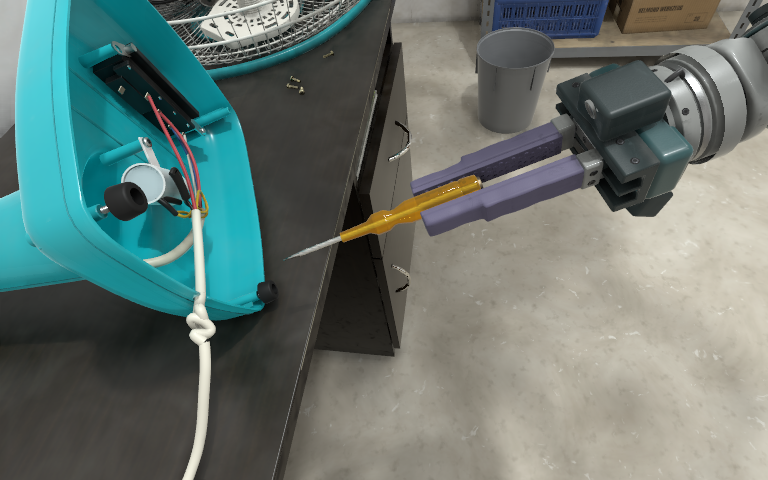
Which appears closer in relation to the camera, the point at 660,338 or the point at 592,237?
the point at 660,338

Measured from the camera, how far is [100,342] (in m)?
0.343

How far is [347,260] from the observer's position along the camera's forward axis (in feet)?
2.453

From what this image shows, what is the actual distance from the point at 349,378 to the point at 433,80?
4.114ft

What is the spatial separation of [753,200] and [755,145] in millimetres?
250

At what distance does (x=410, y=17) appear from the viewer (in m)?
2.045

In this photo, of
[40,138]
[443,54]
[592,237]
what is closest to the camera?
[40,138]

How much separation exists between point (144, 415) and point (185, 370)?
0.125ft

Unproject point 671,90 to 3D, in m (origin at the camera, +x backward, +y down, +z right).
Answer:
(-0.236, -0.082, 0.158)

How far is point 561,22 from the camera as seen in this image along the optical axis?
1.719 meters

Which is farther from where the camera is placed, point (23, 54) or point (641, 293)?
point (641, 293)

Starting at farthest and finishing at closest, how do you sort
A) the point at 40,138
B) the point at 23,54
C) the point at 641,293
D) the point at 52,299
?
the point at 641,293 > the point at 52,299 > the point at 23,54 > the point at 40,138

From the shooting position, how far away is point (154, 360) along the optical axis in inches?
12.93

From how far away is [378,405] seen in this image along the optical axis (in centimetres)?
102.2

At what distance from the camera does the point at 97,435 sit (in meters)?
0.299

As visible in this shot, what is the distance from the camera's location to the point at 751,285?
3.606 feet

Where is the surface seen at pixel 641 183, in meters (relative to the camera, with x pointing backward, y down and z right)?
(-0.244, -0.032, 0.146)

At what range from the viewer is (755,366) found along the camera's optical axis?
3.226 ft

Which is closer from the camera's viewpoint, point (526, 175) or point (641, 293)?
point (526, 175)

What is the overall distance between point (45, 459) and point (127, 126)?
0.801 ft

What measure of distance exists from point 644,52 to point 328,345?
1.564 metres

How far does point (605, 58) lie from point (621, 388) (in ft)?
4.428

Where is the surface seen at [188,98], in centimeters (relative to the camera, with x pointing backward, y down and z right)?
(-41.3, -13.6, -18.7)
